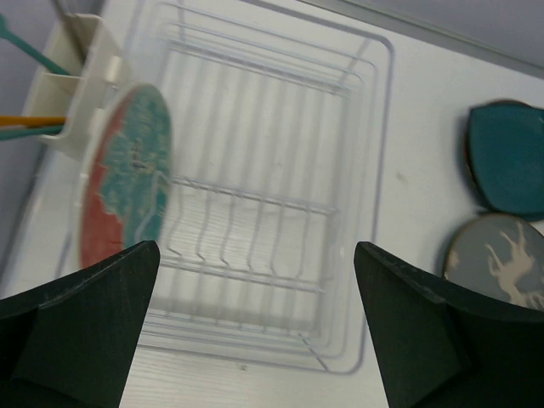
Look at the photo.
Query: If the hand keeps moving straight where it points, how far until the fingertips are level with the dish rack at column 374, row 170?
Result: 29 cm
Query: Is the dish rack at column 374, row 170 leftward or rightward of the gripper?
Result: right
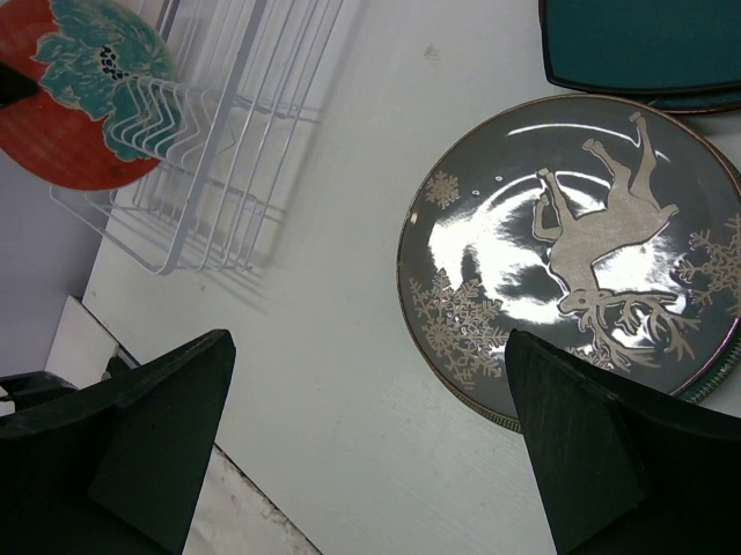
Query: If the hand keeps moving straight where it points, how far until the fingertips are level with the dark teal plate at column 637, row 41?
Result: 21 cm
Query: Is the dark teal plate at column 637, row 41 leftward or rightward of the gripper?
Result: right
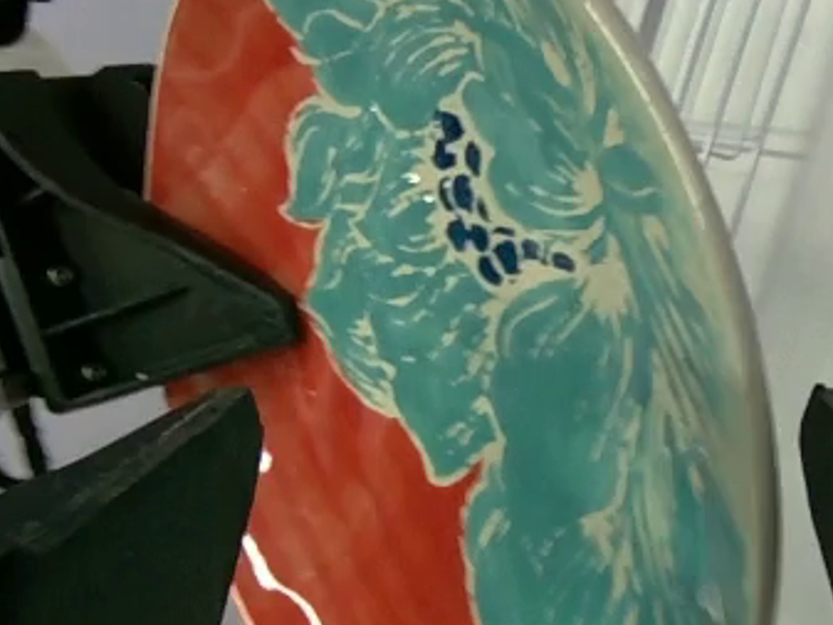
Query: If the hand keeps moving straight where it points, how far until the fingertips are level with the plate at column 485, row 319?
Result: 4 cm
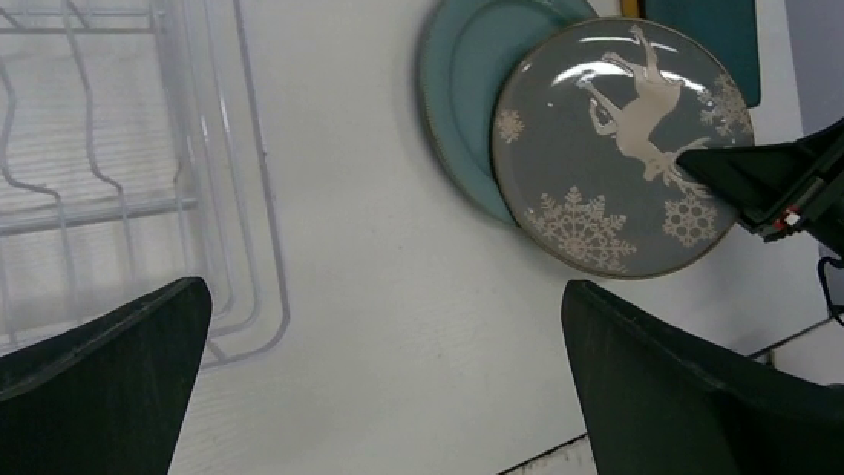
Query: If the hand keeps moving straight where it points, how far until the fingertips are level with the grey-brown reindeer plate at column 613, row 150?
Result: 27 cm
